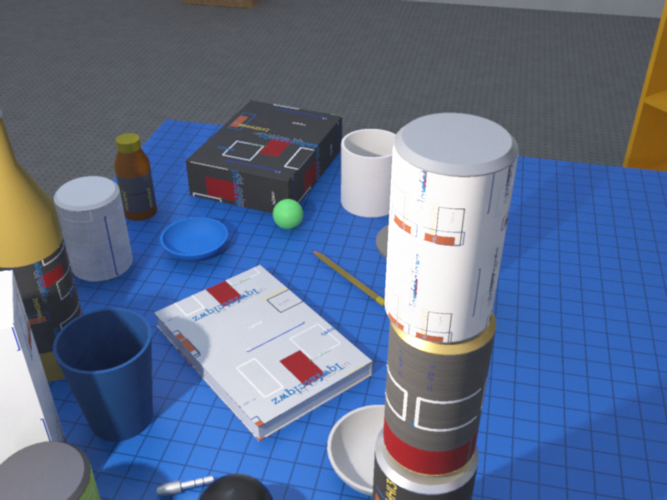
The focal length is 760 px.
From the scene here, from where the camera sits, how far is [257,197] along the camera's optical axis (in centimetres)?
104.1

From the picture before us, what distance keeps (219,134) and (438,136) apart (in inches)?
29.36

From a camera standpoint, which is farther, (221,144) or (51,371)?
(221,144)

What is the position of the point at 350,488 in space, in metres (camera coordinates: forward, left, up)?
(0.687, -0.015, -0.215)

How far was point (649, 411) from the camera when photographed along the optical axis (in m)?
0.762

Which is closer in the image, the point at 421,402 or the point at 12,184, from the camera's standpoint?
the point at 421,402

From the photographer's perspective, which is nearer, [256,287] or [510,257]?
[256,287]

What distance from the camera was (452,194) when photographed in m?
0.387

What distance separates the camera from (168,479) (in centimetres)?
69.5

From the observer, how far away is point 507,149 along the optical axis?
0.394 m

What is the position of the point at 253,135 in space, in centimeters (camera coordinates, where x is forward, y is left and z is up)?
(110.7, 11.7, 16.6)

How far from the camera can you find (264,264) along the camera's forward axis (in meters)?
0.955

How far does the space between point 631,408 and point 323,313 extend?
1.123 ft

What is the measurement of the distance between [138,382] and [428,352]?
1.117 feet

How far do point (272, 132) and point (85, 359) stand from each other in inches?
19.41

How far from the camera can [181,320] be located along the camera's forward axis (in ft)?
2.752

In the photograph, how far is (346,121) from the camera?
2938 mm
